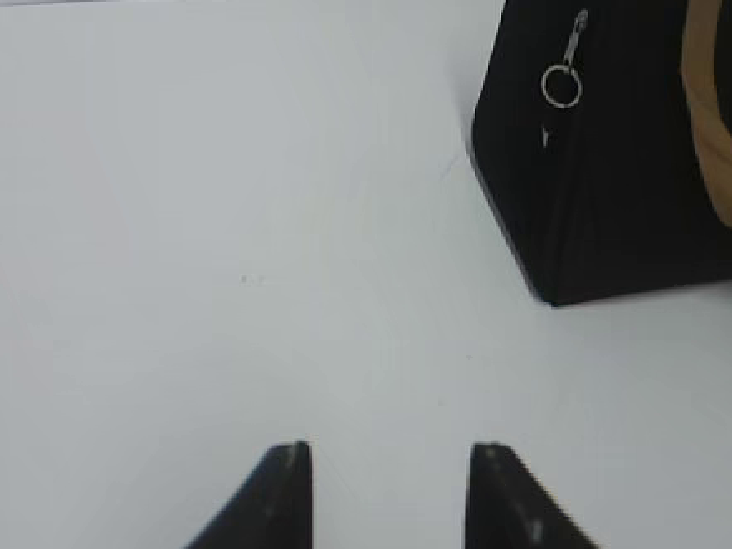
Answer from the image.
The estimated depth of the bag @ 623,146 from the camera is 37.3 centimetres.
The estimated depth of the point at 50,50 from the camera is 63.7 centimetres.
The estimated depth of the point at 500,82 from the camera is 46.6 centimetres.
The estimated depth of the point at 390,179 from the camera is 53.2 centimetres.
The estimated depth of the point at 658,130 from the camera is 37.1 centimetres.
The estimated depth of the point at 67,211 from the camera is 51.3 centimetres.
